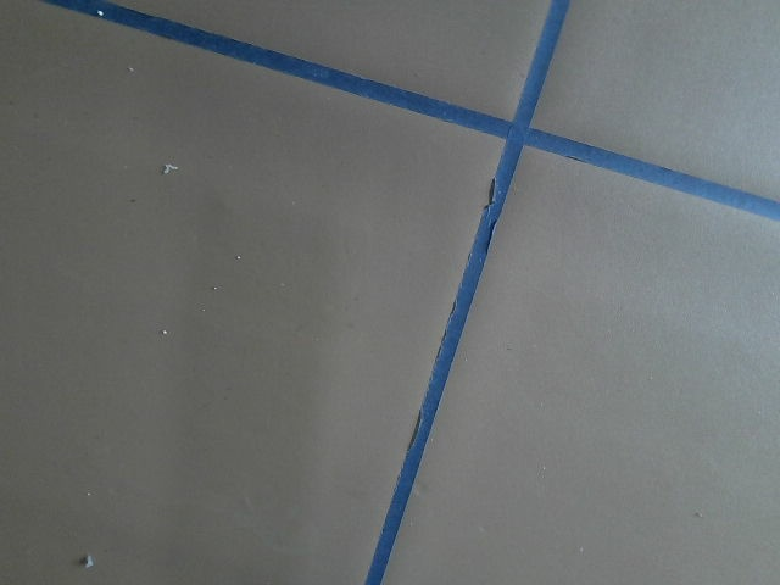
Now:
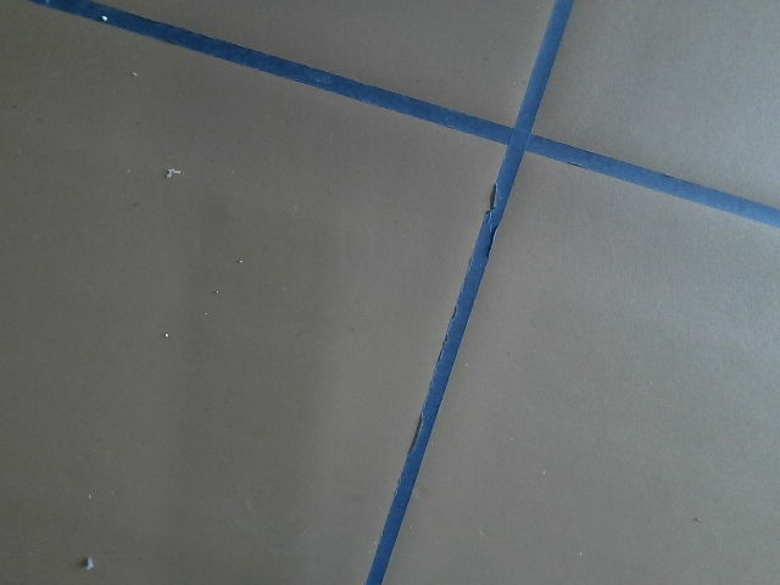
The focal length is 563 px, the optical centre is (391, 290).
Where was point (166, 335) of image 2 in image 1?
[164, 332]
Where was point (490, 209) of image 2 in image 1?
[489, 203]
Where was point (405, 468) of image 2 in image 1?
[404, 464]
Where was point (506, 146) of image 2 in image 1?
[504, 140]
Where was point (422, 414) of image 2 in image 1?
[421, 410]
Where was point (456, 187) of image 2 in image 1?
[454, 181]
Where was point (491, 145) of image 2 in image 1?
[490, 139]
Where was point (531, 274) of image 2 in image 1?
[531, 269]
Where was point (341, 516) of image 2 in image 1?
[341, 513]
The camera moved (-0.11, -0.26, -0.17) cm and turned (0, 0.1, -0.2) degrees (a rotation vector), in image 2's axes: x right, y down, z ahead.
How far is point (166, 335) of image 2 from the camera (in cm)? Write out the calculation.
Match in image 1: (164, 332)
Lens distortion: small
Corrected for the turn = (164, 332) rotated by (0, -0.1, 0.2) degrees = (163, 331)
Disparity in y = 331 - 335 = -4 px, too small to triangulate
Depth by eye ≈ 35.4 cm
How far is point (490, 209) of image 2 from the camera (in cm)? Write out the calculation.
Match in image 1: (489, 203)
Lens distortion: small
Corrected for the turn = (489, 203) rotated by (0, -0.1, 0.2) degrees = (488, 203)
Disparity in y = 203 - 209 = -6 px, too small to triangulate
Depth by eye ≈ 33.8 cm
